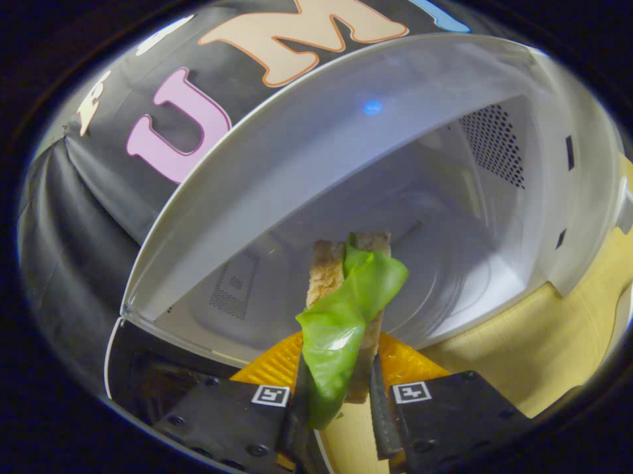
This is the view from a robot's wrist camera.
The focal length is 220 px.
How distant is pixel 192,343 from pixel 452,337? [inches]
10.4

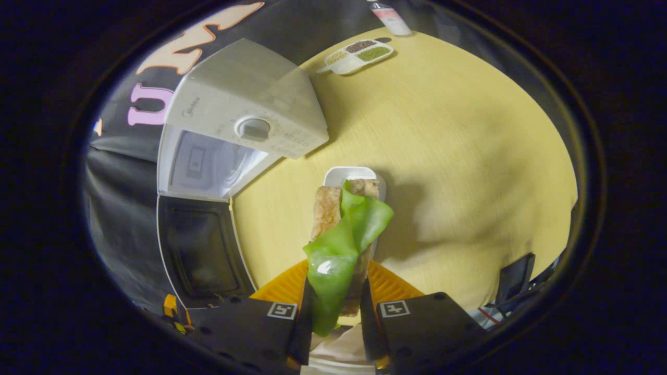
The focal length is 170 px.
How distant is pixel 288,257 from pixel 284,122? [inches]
11.1

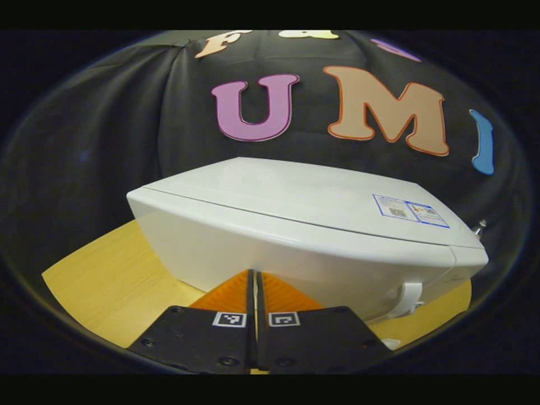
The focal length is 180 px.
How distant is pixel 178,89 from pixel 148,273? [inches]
30.4

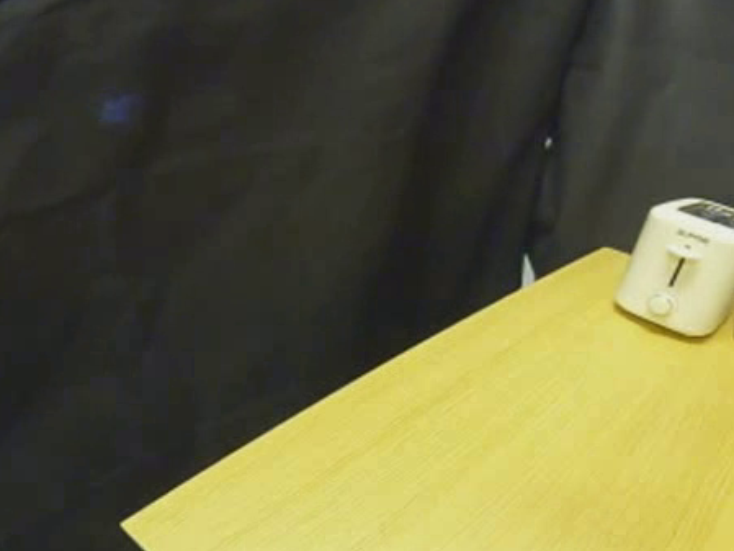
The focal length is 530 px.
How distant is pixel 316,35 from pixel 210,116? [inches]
5.3

